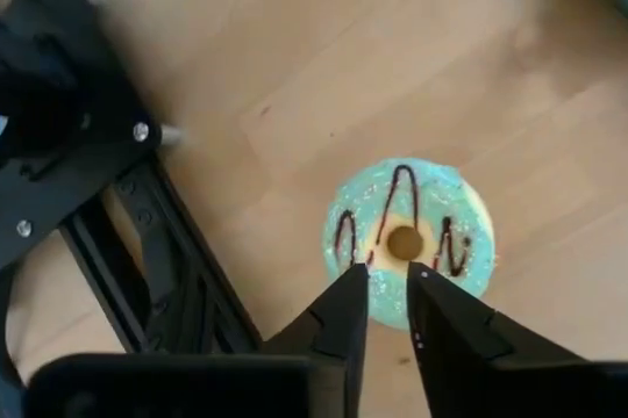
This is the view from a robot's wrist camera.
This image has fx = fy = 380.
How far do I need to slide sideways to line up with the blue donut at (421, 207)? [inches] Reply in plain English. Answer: Compared with the fingertips, the blue donut at (421, 207) sits off to the side by 1.0 inches right.
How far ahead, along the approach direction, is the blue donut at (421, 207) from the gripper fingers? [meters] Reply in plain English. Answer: The remaining forward travel before the fingers are even with the blue donut at (421, 207) is 0.066 meters.
